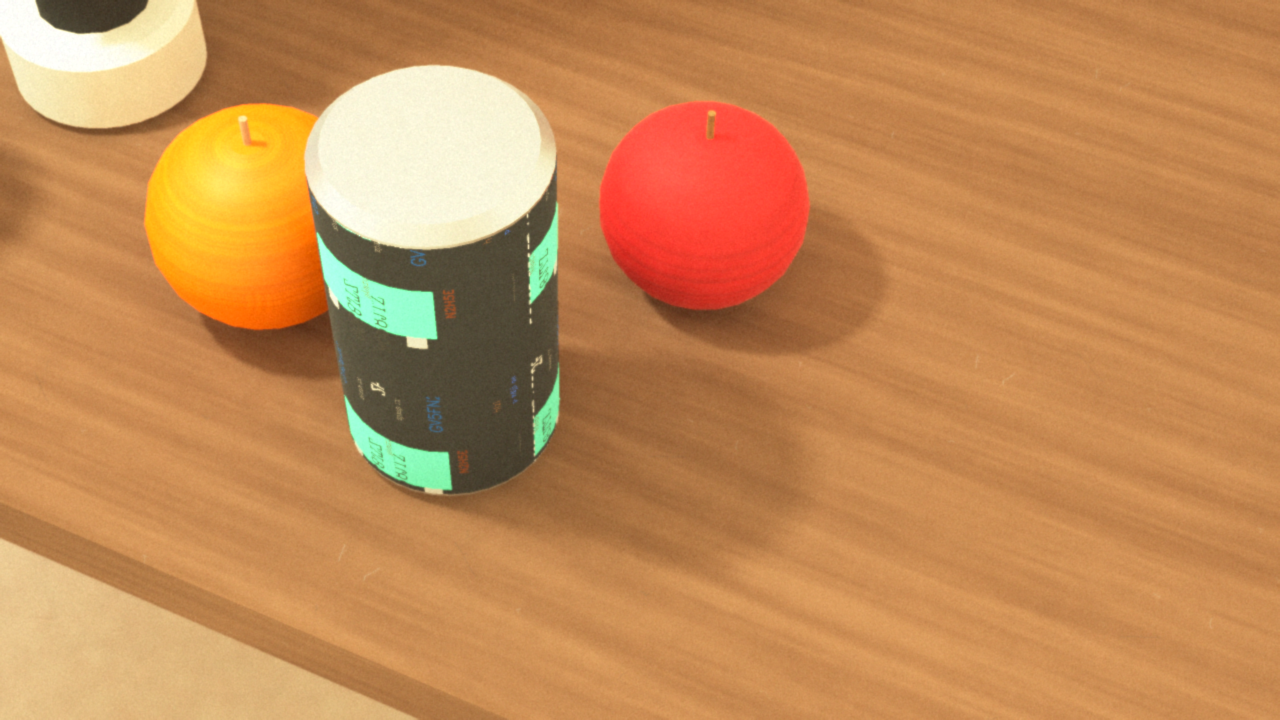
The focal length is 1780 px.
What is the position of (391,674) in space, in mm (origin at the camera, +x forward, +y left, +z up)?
(512, 72, -90)

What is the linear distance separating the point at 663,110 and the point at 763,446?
0.368 feet

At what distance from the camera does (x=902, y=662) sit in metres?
0.513

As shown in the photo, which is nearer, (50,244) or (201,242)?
(201,242)

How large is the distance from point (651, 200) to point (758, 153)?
3.7cm

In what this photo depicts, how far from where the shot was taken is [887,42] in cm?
67.4

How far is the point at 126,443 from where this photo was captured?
0.552 m

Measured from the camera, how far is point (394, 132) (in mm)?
467

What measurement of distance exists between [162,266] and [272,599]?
0.111m

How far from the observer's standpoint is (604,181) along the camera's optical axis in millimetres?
570

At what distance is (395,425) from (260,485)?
57 millimetres

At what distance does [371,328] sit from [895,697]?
18.1cm

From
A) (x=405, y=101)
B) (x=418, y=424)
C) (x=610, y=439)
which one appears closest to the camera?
(x=405, y=101)

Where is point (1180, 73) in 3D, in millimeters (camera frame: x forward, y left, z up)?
(669, -203, 108)

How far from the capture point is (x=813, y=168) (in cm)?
63.3

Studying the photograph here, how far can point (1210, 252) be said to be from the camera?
614mm

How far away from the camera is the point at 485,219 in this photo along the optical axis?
45.1 cm

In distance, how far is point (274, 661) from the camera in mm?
1421

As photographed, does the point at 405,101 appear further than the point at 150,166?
No

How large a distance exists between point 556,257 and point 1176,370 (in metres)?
0.218

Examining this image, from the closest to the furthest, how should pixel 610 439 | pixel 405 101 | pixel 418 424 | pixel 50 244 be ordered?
pixel 405 101
pixel 418 424
pixel 610 439
pixel 50 244

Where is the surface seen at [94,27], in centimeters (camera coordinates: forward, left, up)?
(61.1, 18.7, 11.4)
